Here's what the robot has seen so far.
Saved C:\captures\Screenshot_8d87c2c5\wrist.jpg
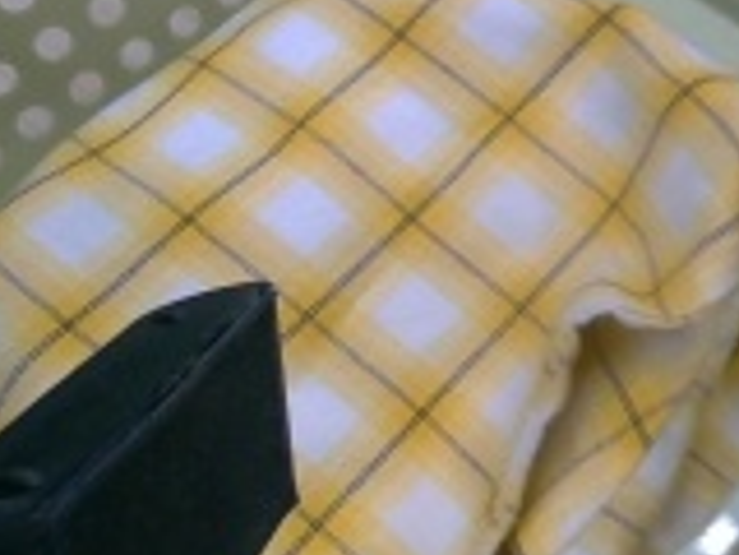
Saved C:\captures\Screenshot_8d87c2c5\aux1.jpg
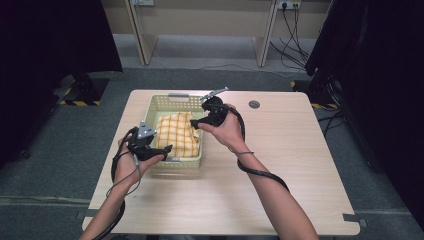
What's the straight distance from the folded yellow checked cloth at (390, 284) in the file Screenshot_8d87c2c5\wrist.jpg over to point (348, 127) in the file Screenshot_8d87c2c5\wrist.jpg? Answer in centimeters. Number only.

3.4

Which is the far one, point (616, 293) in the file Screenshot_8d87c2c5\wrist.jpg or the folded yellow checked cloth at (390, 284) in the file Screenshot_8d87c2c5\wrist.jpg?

folded yellow checked cloth at (390, 284) in the file Screenshot_8d87c2c5\wrist.jpg

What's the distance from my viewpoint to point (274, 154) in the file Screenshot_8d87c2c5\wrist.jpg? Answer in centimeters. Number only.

21.3

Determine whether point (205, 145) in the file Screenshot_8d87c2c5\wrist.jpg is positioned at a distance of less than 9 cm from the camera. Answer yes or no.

No

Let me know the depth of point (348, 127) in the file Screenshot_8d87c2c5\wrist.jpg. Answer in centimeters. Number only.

21.3

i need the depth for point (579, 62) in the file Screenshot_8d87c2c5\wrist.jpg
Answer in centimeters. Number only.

20.5

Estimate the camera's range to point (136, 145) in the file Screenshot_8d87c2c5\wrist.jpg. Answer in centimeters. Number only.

22.3

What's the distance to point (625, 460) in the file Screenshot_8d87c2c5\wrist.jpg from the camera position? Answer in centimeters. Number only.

17.6

